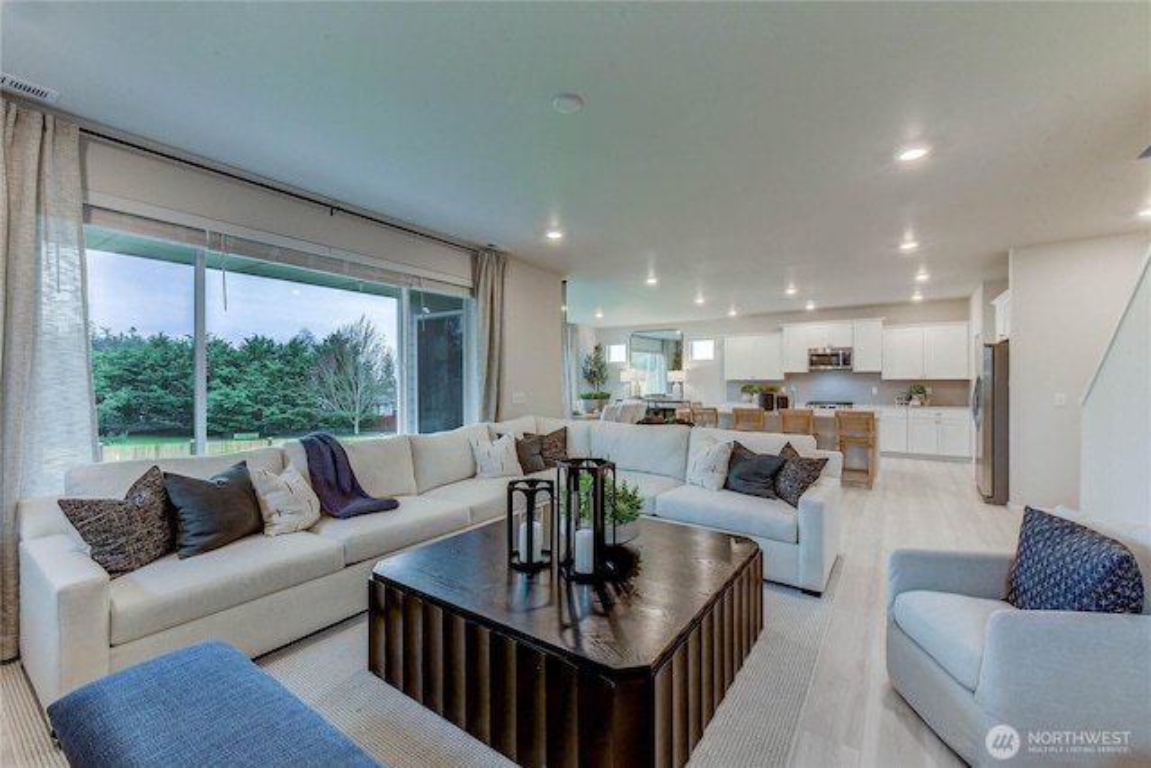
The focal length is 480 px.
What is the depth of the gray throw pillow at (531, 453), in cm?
443.4
